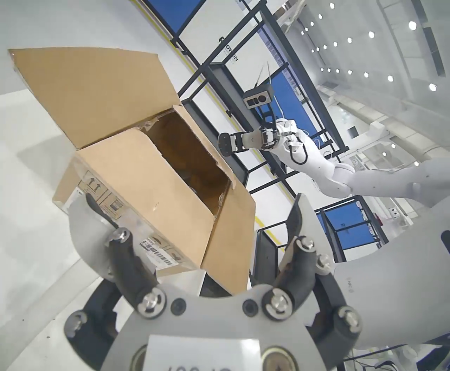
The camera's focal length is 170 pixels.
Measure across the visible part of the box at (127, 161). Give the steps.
Actual size ≈ 34.7 cm
Edges: (51, 48), (198, 267)
Apparent size = √((198 - 51)² + (267 - 48)²) = 264 px
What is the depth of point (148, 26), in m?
2.225
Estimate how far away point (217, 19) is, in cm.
224.6
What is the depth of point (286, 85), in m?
2.525
